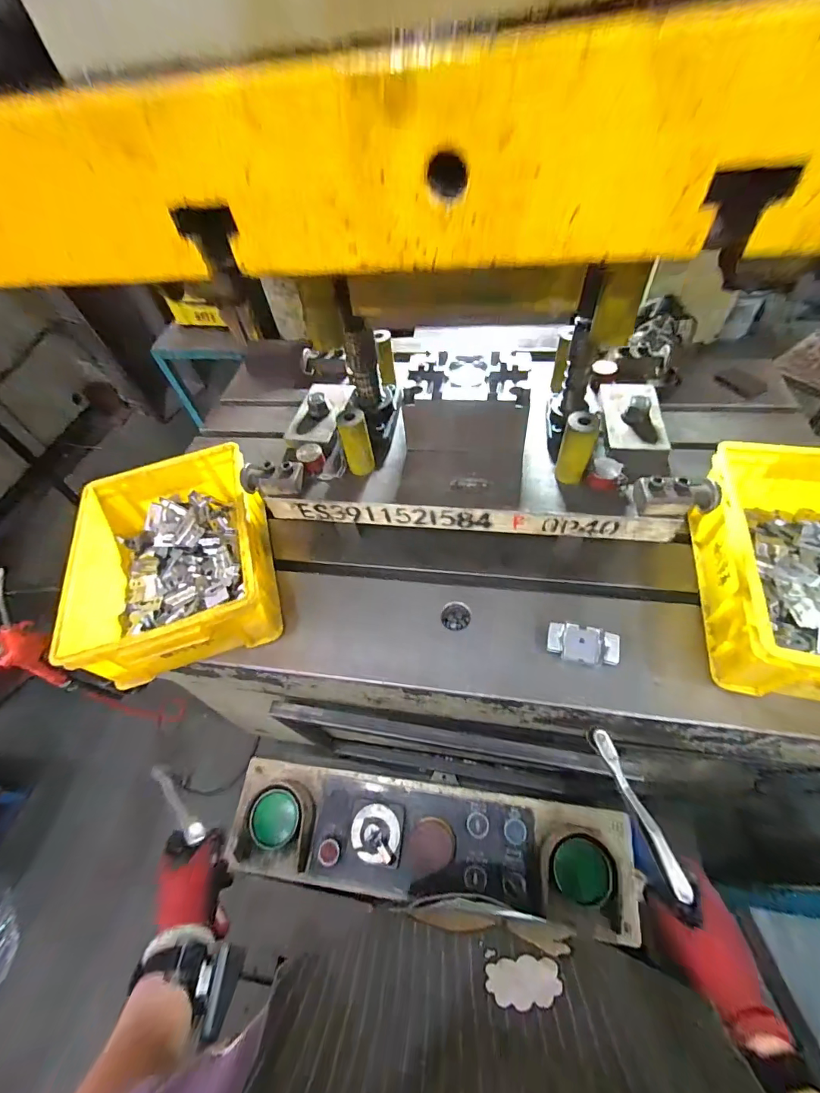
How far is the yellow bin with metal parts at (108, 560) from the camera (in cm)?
67.6
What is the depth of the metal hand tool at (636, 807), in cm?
47.2
